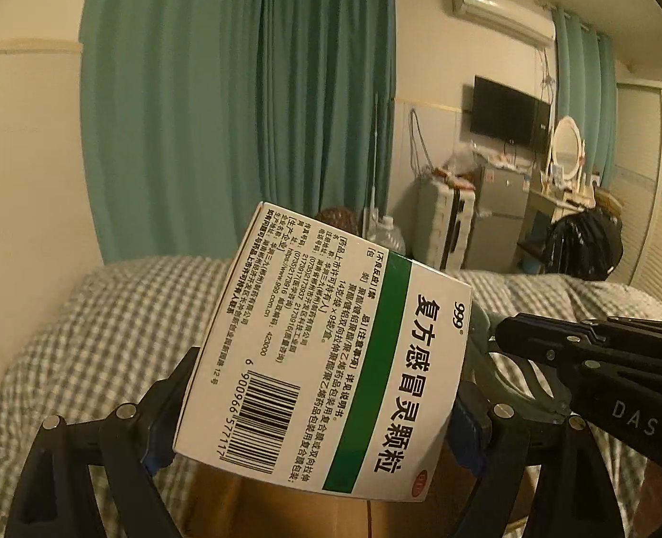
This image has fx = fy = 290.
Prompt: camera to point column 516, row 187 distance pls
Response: Approximately 1.6 meters.

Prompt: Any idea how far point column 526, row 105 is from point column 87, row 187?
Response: Close to 2.5 meters.

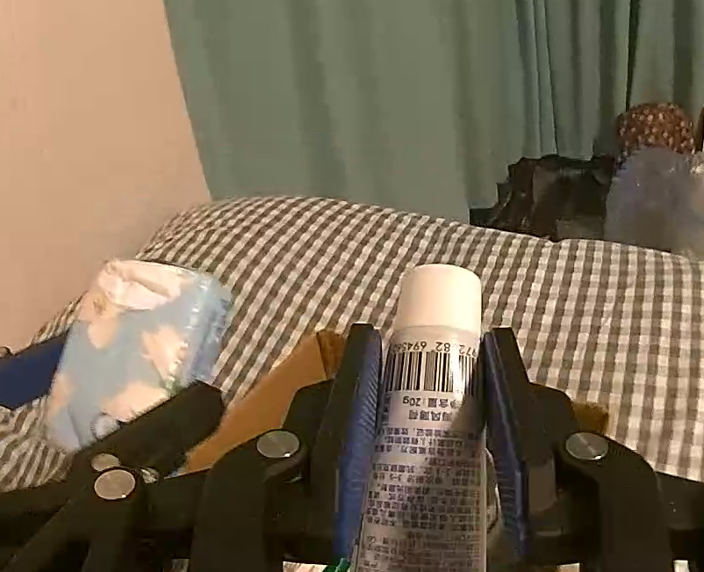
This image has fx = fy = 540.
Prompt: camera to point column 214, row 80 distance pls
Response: Approximately 0.8 meters.

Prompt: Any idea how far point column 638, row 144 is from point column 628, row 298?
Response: Close to 1.7 meters.

